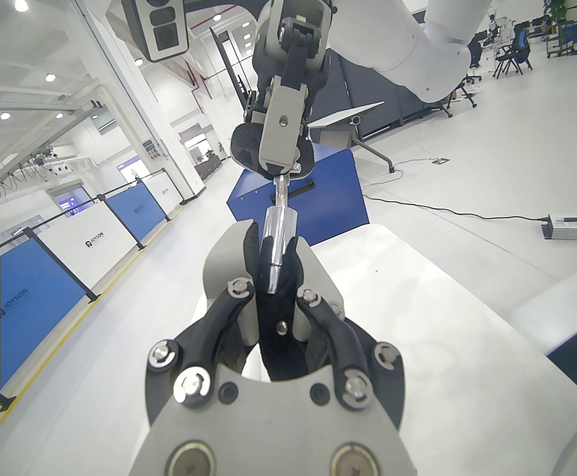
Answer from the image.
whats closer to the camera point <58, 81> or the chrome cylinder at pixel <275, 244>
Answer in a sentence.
Comparing point <58, 81> with the chrome cylinder at pixel <275, 244>, the nearer to the camera is the chrome cylinder at pixel <275, 244>.
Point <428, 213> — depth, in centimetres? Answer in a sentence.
Point <428, 213> appears at a camera distance of 155.4 centimetres.
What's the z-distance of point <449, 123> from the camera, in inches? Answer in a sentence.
Seen from the camera, point <449, 123> lies at a depth of 115.9 inches.
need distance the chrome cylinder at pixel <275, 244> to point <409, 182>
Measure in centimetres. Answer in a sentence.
The distance separating the chrome cylinder at pixel <275, 244> and point <409, 182> is roughly 238.3 centimetres.
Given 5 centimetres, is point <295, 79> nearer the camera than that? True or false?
False
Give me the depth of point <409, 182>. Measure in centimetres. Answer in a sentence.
Point <409, 182> is at a depth of 204.1 centimetres.
